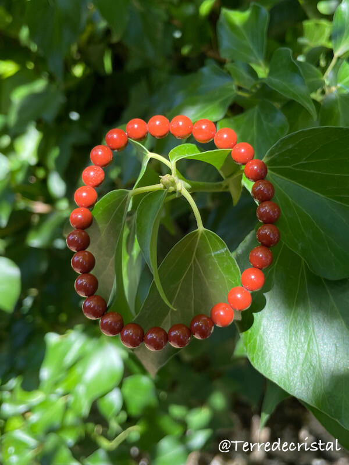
The depth of the spot at pixel (312, 75) exceeds that of the spot at pixel (305, 378) by 3.0 centimeters.
In camera coordinates, the red jasper bracelet located at (86, 221) has a depth of 18.9 centimeters.
The distance between the lens and the green leaf located at (289, 79) is 20.2 centimeters.
Judging by eye, the spot at pixel (268, 224) is 18.5 centimeters from the camera.
The camera is separated from the spot at pixel (333, 381) by 18.2 centimeters.
